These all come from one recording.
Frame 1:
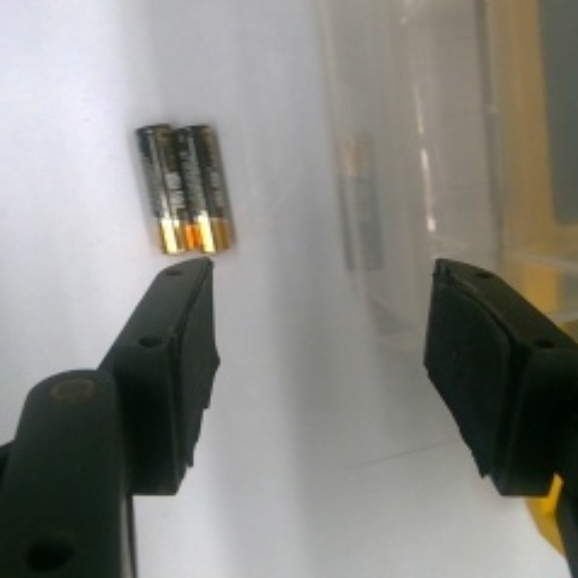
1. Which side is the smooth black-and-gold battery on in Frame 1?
left
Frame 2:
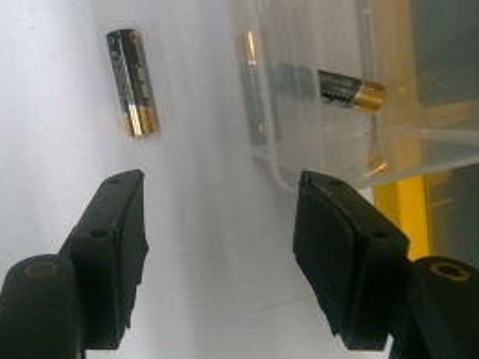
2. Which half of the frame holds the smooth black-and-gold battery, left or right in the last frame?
left
